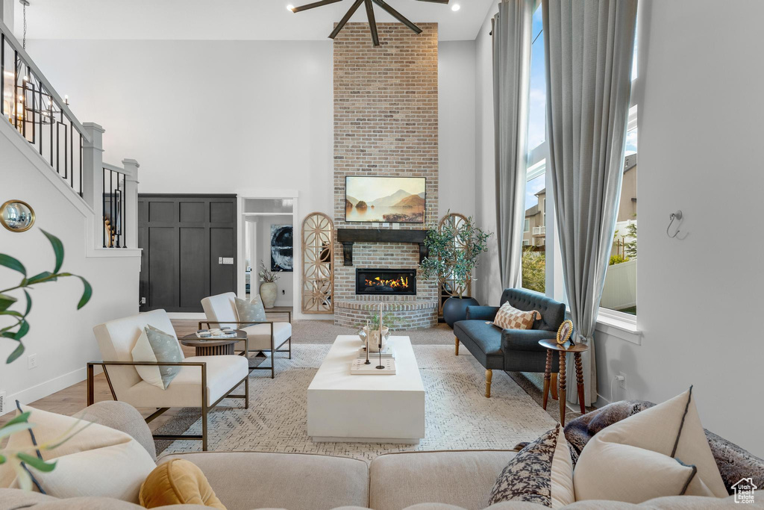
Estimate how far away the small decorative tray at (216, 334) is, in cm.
354.5
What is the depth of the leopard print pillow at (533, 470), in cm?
119.0
